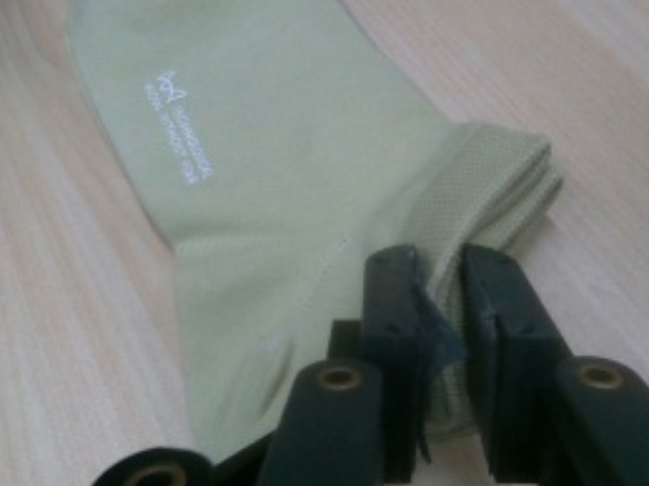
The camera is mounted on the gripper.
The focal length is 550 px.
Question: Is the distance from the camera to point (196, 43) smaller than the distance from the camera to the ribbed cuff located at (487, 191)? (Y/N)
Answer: N.

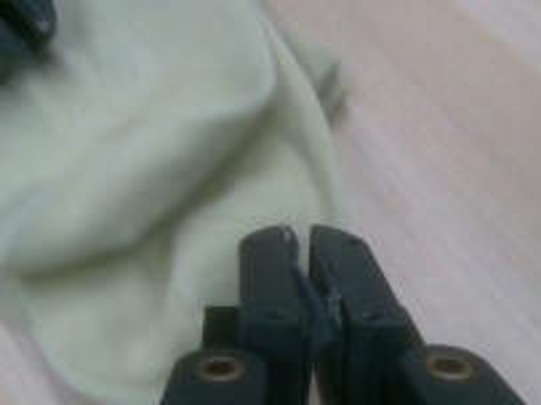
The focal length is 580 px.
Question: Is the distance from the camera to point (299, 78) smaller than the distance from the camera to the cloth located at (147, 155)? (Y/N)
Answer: N.

